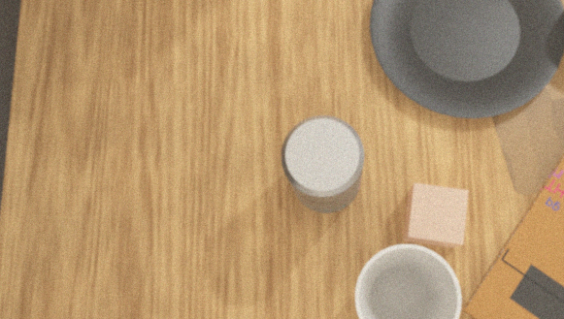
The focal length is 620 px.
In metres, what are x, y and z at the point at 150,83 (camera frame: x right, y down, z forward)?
(-0.134, -0.078, 0.640)

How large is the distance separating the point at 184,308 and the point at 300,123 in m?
0.22

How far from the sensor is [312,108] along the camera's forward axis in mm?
618

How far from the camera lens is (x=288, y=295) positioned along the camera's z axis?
0.58 m

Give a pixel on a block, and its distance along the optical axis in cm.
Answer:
[436,215], 53.8 cm

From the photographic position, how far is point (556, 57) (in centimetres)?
58.6

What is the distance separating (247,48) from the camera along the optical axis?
2.092ft

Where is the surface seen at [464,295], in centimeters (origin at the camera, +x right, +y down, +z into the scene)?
(16.9, 12.6, 56.8)

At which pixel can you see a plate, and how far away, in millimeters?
(468, 27), 614 millimeters

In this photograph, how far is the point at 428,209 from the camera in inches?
21.23

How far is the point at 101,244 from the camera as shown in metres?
0.61

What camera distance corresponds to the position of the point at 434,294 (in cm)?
54.0

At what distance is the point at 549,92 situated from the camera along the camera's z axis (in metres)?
0.60
